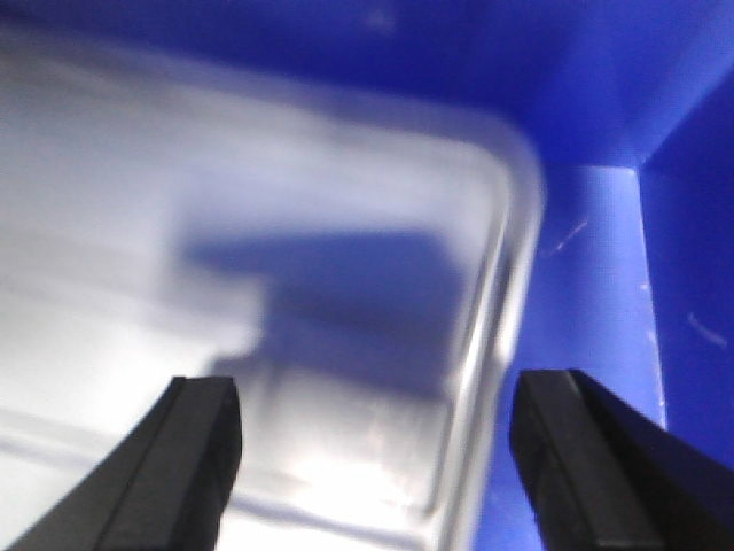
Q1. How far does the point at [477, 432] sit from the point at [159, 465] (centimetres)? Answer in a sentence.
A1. As the crow flies, the point at [159, 465] to the point at [477, 432] is 9.6cm.

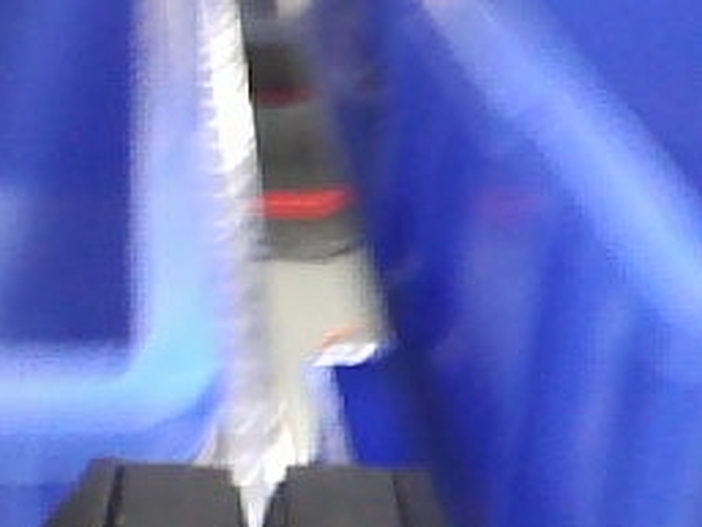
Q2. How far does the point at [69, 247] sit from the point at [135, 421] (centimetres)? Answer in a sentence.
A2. As the crow flies, the point at [135, 421] to the point at [69, 247] is 40.5cm.

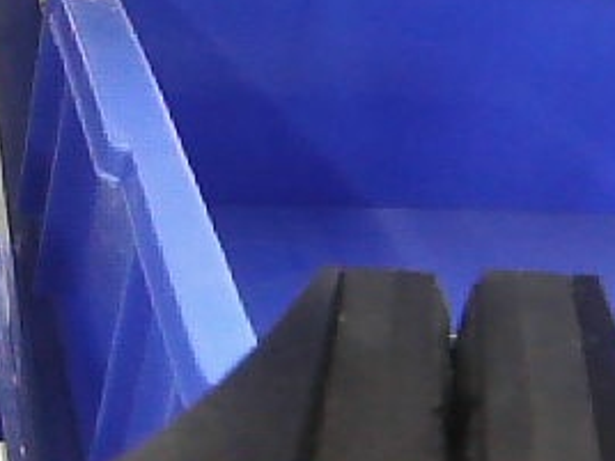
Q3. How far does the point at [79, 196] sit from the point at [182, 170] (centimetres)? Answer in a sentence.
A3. As the crow flies, the point at [182, 170] to the point at [79, 196] is 14.9cm.

